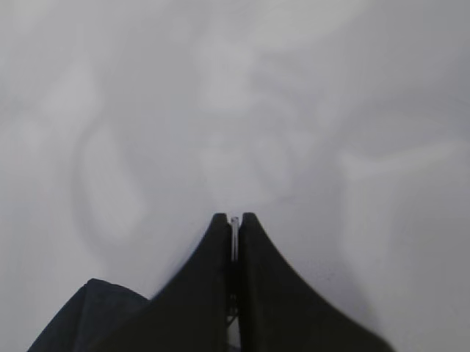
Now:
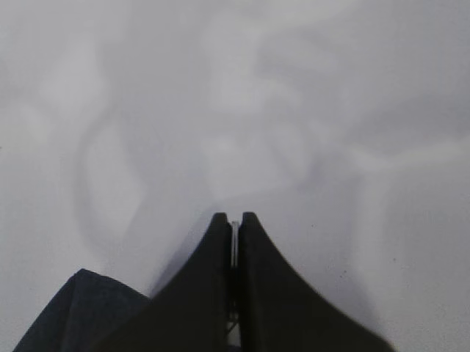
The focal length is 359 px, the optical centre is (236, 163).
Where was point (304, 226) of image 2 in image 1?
[294, 237]
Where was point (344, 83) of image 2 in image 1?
[327, 108]
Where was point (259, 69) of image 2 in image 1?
[250, 96]
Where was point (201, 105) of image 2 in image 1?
[197, 129]
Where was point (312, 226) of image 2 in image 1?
[301, 237]
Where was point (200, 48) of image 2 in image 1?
[195, 77]
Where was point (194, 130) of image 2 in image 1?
[191, 151]
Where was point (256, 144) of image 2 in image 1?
[249, 163]
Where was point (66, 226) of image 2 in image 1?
[65, 246]
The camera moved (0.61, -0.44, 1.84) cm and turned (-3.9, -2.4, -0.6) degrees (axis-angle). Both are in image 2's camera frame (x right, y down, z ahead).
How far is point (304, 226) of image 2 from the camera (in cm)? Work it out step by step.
Match in image 1: (294, 237)
Lens distortion: small
Without the rotation = (294, 237) rotated by (3.9, 2.4, 0.6) degrees = (308, 213)
Disparity in y = 213 - 226 = -13 px
Pixels from centre = 213 - 163 = 50 px
Depth = (focal length * move down - pixels from centre * move ahead) / disparity = (359 * (-0.44) - 50 * 1.84) / (-13) = (-157.96 - 92) / (-13) = -249.96 / (-13) = 19.2 cm
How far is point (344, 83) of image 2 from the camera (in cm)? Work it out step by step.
Match in image 1: (327, 108)
Lens distortion: small
Without the rotation = (327, 108) rotated by (3.9, 2.4, 0.6) degrees = (345, 83)
Disparity in x = 345 - 344 = 1 px, too small to triangulate
Depth by eye ≈ 20.0 cm
